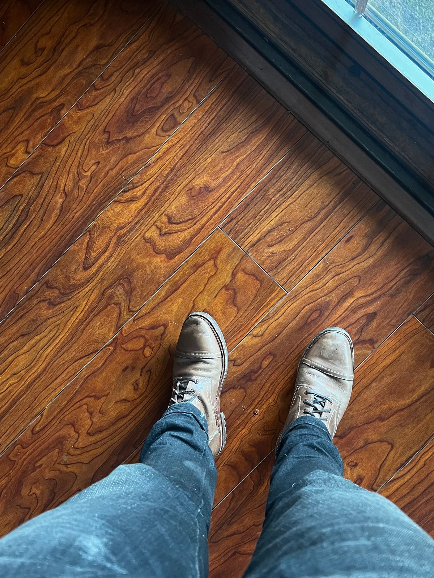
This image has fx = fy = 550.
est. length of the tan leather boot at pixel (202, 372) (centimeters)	28.3
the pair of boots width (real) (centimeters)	35.1
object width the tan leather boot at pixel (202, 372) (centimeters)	10.5
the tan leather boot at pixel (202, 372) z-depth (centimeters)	107.3
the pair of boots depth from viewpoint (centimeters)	108.8
